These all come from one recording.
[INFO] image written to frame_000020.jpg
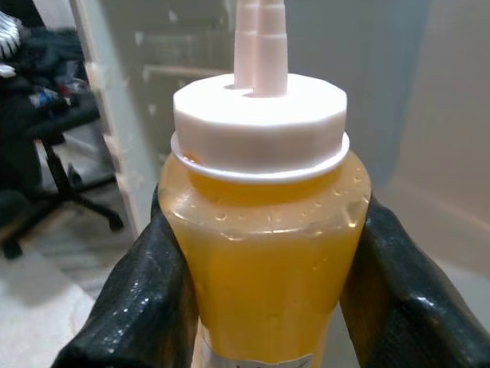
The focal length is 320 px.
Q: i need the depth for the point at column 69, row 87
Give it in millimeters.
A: 1004
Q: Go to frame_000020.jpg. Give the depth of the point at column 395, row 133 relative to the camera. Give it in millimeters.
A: 215
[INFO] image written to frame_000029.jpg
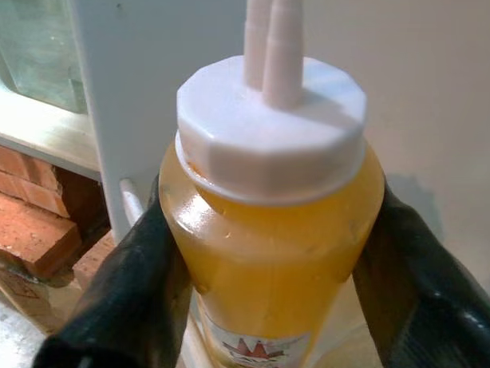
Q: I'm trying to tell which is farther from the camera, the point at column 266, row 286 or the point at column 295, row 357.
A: point at column 295, row 357
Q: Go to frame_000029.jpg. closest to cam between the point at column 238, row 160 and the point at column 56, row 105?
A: point at column 238, row 160
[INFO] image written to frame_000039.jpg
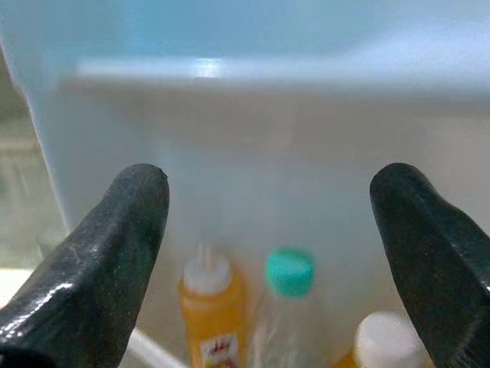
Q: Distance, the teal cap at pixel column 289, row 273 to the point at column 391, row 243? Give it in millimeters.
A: 91
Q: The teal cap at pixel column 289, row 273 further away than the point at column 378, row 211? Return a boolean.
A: true
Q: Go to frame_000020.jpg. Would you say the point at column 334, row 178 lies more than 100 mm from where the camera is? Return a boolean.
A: false
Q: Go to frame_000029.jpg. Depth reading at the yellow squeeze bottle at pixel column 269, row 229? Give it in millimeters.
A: 59
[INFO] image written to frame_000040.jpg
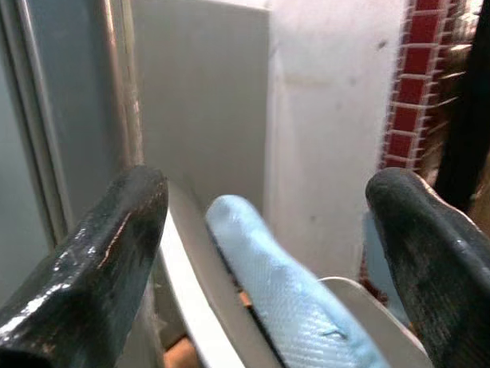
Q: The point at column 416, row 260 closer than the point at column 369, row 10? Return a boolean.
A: true
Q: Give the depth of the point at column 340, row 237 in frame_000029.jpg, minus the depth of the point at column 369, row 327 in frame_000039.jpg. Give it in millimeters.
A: -86
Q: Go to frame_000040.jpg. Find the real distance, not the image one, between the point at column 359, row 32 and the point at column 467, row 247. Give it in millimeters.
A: 691
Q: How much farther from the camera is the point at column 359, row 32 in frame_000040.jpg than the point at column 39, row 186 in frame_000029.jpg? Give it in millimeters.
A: 123
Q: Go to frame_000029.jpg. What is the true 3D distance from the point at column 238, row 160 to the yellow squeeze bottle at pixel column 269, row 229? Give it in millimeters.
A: 14
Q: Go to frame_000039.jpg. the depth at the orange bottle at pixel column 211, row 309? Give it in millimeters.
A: 238
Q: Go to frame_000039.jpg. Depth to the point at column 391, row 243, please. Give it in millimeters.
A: 88
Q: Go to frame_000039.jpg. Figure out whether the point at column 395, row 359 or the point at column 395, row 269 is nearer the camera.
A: point at column 395, row 269
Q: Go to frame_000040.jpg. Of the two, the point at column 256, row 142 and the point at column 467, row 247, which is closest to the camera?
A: point at column 467, row 247
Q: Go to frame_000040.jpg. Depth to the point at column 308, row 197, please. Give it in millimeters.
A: 867
